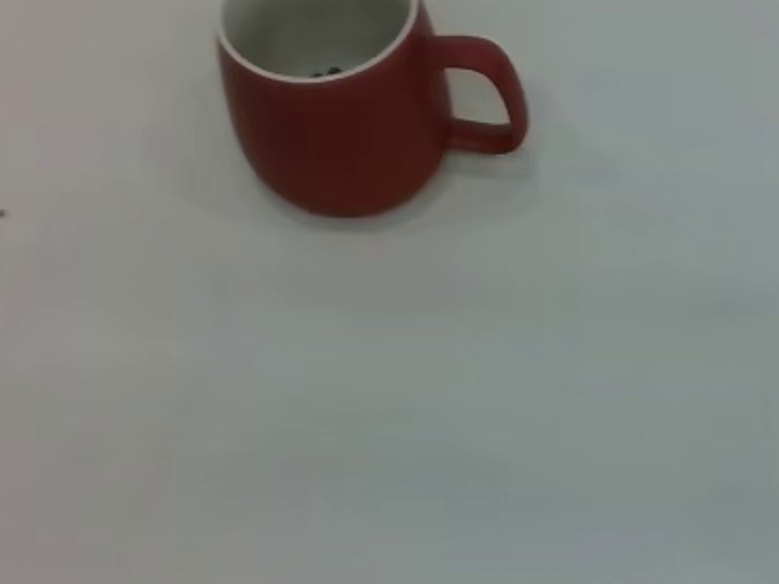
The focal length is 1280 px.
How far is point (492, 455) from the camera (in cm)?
51.3
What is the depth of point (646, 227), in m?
0.566
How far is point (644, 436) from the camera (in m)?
0.516
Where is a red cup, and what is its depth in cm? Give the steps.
Position in the image: (324, 117)
Endpoints: (232, 126), (435, 30)
Size in pixels = √((435 − 232)² + (126 − 30)²) = 225 px
Actual size ≈ 9.5 cm
Distance from the camera = focal length × actual size / size in pixels = 1280 × 9.5 / 225 = 54.0 cm
